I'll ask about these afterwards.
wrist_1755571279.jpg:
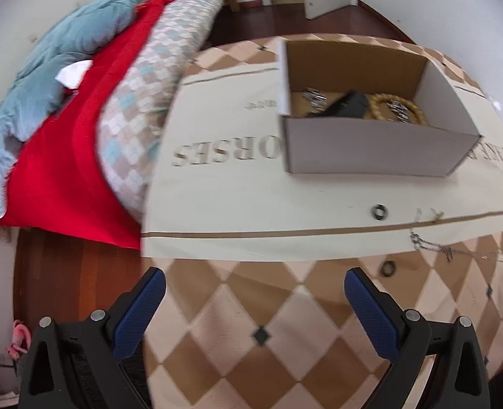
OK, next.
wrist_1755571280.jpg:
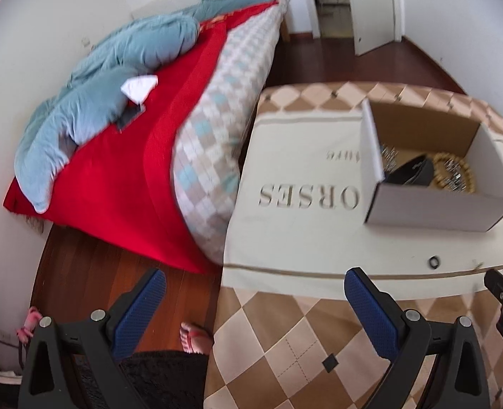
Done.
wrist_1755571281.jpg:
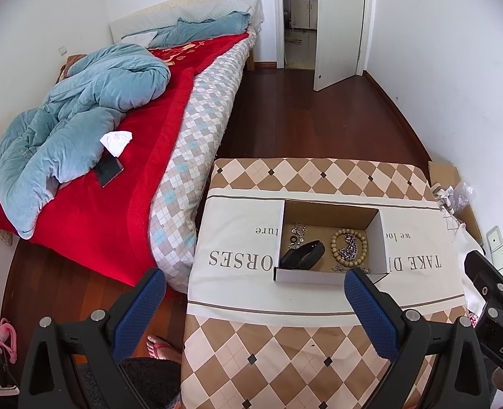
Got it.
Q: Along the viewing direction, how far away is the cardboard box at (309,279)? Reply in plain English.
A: Estimated at 32.0 cm.
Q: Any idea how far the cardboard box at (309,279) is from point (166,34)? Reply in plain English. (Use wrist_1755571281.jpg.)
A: ~214.8 cm
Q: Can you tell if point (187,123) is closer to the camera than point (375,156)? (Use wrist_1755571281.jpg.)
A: yes
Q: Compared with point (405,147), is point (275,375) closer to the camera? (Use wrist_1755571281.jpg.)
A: yes
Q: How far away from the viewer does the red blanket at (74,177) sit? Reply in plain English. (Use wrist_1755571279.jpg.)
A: About 27.0 cm.
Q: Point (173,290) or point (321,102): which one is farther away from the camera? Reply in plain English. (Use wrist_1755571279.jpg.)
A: Point (321,102) sits farther back.
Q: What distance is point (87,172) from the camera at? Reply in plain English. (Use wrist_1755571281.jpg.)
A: Depth: 48.8 cm.
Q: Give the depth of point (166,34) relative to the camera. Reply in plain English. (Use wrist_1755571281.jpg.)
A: Point (166,34) sits about 140.7 cm away.
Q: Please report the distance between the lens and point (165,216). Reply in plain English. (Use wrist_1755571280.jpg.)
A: Estimated at 34.1 cm.
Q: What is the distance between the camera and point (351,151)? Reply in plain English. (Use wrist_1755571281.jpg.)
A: Close to 117.7 cm.
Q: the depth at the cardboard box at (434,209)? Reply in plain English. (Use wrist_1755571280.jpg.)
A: I'd estimate 14.6 cm.
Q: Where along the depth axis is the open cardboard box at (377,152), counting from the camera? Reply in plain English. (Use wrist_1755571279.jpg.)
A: Maybe 14.9 cm.
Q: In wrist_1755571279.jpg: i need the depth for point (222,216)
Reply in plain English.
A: Depth: 19.0 cm.
